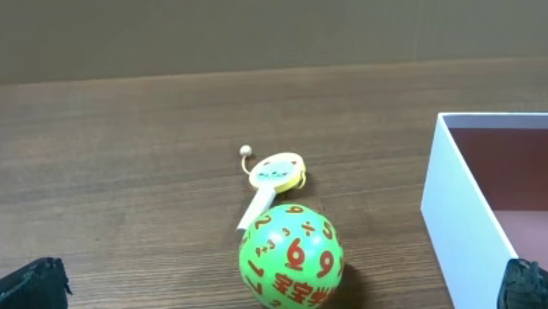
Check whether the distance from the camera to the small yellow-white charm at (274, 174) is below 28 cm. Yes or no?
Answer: no
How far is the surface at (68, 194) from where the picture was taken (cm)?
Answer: 40.6 cm
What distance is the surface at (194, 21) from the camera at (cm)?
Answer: 58.0 cm
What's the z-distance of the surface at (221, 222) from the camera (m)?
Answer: 0.371 m
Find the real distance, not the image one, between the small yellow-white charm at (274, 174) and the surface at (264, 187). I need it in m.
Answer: 0.016 m
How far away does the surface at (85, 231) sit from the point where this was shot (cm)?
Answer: 36.6 cm
